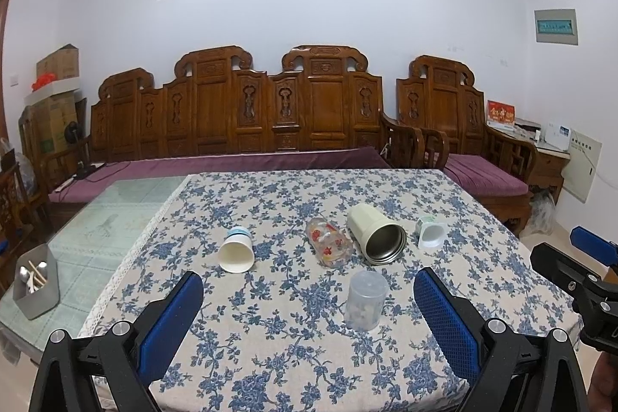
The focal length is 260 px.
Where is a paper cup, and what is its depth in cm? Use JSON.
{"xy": [236, 254], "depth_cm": 47.0}
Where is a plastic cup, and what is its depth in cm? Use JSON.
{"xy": [366, 306], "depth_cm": 33.1}
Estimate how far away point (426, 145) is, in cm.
116.6
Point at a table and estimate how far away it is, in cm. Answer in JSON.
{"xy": [267, 356], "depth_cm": 32.2}
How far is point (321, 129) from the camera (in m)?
1.549
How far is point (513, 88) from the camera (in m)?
1.477
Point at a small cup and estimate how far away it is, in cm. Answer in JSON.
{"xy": [429, 233], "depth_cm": 53.1}
